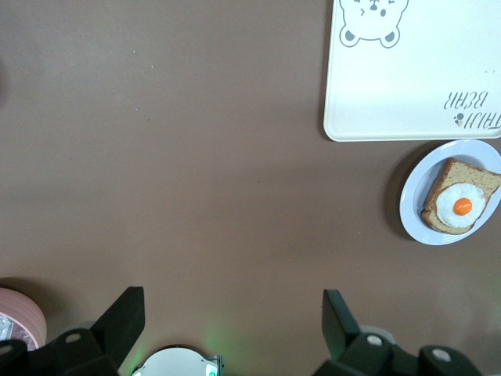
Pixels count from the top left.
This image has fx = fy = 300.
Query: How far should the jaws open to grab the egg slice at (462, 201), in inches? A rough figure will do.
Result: About 4 in across.
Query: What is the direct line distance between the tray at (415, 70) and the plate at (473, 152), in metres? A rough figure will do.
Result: That's roughly 0.19 m.
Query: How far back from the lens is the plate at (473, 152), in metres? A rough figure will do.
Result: About 0.56 m from the camera.
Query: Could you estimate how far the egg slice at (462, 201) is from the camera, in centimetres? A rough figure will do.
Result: Around 57 cm.
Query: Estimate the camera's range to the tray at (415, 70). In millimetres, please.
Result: Roughly 519 mm from the viewpoint.
